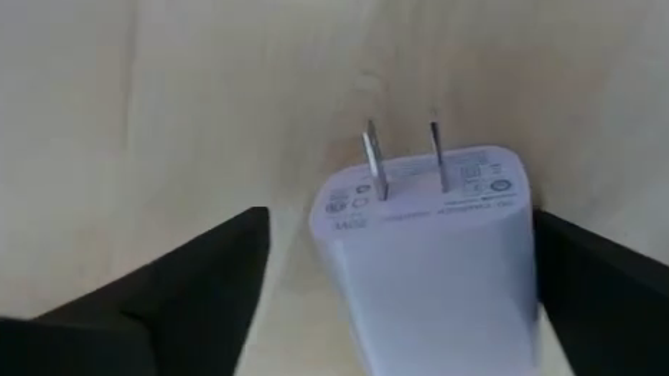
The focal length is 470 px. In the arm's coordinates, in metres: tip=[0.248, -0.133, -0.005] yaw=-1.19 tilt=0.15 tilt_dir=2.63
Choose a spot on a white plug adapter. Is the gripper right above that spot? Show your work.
White plug adapter: at (427, 250)
Where the gripper would land: (396, 229)
Offset right in the image ≈ 0.006 m
Offset up in the image ≈ 0.012 m, ignoring height (the point only appears below the landing spot because of the viewpoint)
Image right, in the arm's axes = (cos(yaw), sin(yaw)) = (cos(-1.19), sin(-1.19)) = (0.372, -0.928)
Image up, in the arm's axes = (-sin(yaw), cos(yaw)) = (0.928, 0.372)
Move = offset right × image right + offset up × image up = 0.006 × (0.372, -0.928) + 0.012 × (0.928, 0.372) = (0.013, -0.001) m
New position = tip + move = (0.248, -0.133) + (0.013, -0.001) = (0.261, -0.134) m
Length of the move = √(0.013² + (-0.001)²) = 0.013 m
Lined up (within 0.02 m)? 0.013 < 0.02, so yes
